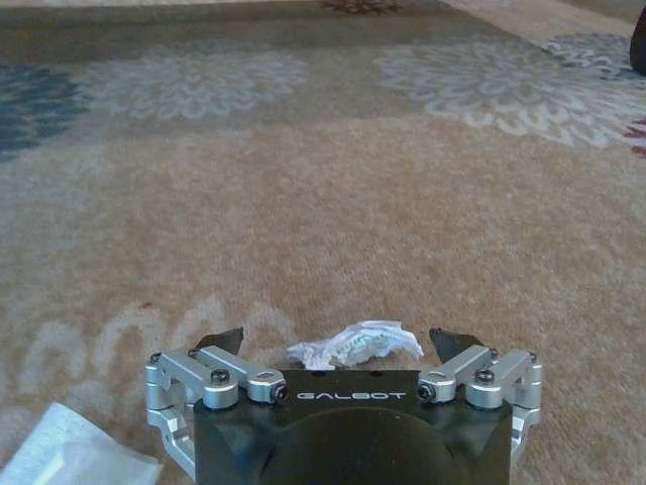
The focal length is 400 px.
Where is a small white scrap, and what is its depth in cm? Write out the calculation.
Pixel: (366, 338)
Endpoints: (288, 353), (415, 336)
Apparent size = sqrt((415 - 288)**2 + (353 - 336)**2) = 128 px
Physical size ~ 7.5 cm
Distance from the camera = focal length * physical size / apparent size = 400 * 7.5 / 128 = 23.4 cm
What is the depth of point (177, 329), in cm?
25.2
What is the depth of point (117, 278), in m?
0.283
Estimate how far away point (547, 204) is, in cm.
36.0
